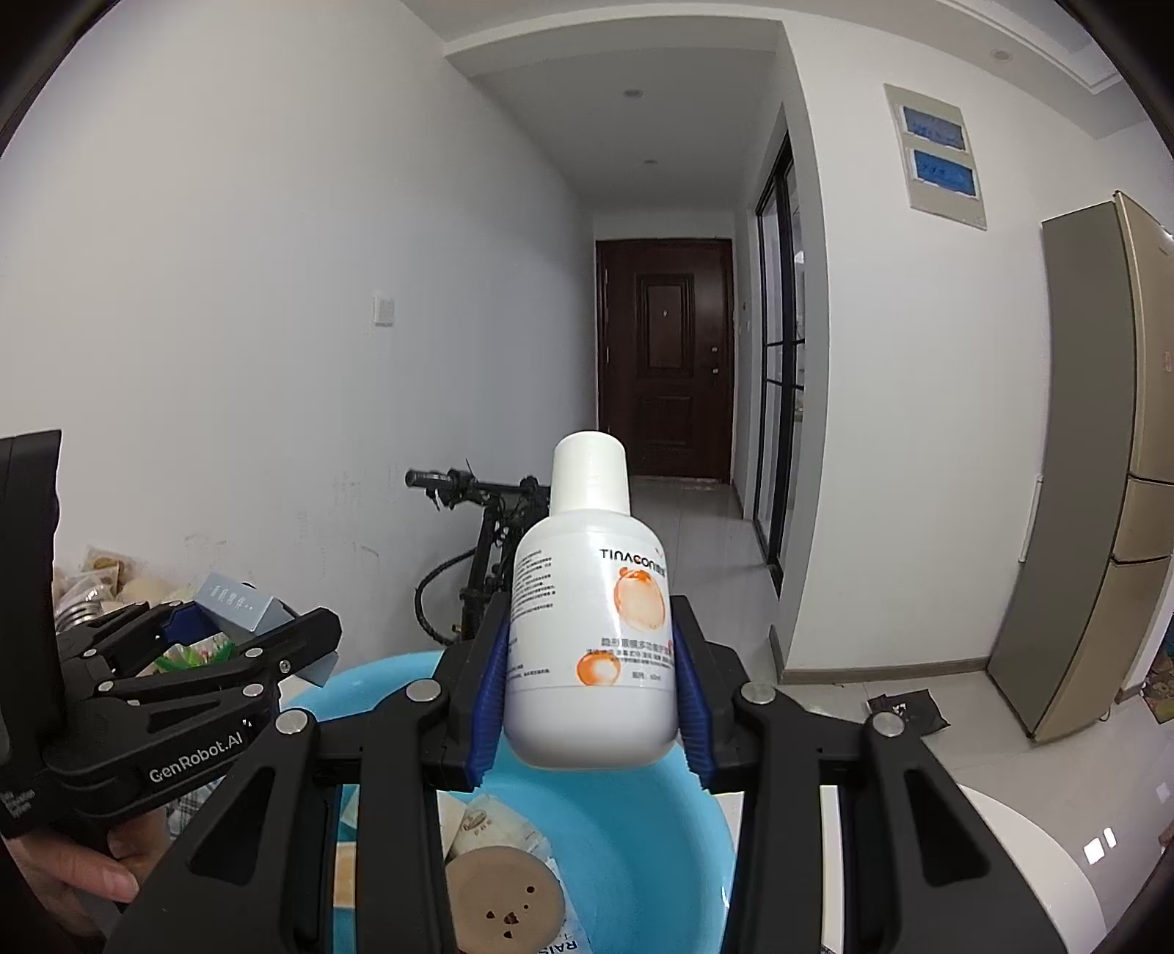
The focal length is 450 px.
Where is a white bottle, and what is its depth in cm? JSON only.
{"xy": [588, 671], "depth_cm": 8.3}
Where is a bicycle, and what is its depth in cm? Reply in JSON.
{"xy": [519, 505], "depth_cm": 110.1}
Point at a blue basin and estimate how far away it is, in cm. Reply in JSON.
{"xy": [642, 846], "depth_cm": 20.7}
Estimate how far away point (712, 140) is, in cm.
196.7
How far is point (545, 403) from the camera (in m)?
2.663
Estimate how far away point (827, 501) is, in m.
1.250
